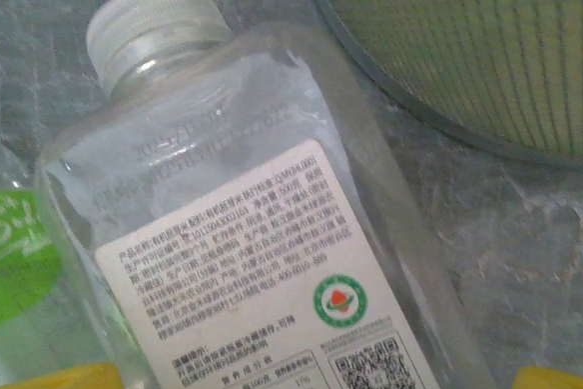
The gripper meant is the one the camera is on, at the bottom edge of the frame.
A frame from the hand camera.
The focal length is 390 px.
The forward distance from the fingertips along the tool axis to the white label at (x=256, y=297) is 1.0 centimeters.
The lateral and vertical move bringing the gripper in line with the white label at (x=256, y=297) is 1.5 centimeters left and 1.8 centimeters up.
